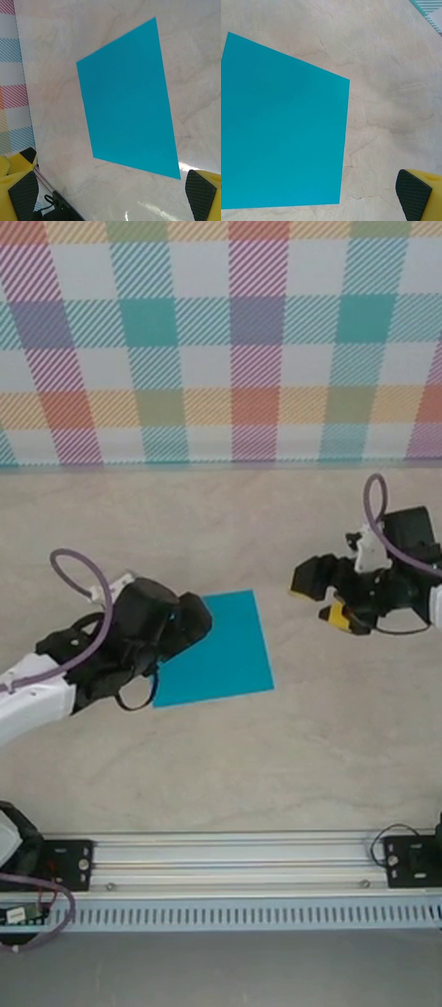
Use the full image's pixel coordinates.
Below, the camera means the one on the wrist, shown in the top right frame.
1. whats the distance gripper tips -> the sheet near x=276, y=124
14.4 centimetres.
